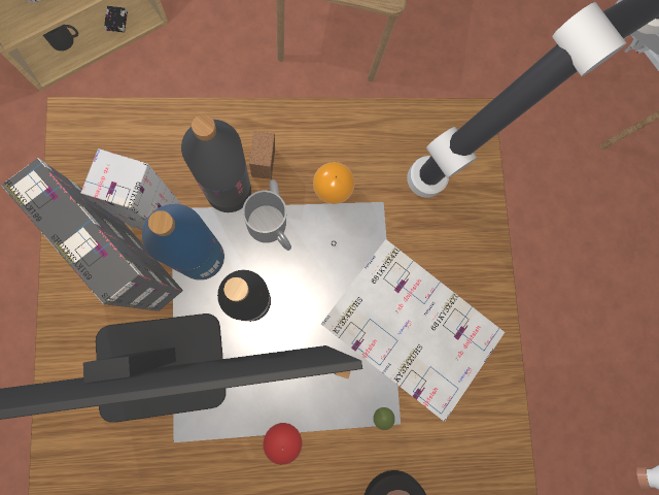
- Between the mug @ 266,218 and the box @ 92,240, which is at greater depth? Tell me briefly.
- That's the mug.
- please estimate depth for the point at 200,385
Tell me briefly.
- About 428 millimeters.
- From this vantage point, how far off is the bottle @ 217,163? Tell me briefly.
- Estimated at 689 millimeters.
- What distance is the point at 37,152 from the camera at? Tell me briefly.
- The point at 37,152 sits about 1825 millimeters away.
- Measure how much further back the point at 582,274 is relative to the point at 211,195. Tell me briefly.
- The point at 582,274 is farther by 1140 millimeters.
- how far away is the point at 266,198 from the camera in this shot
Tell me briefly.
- Its depth is about 886 millimeters.
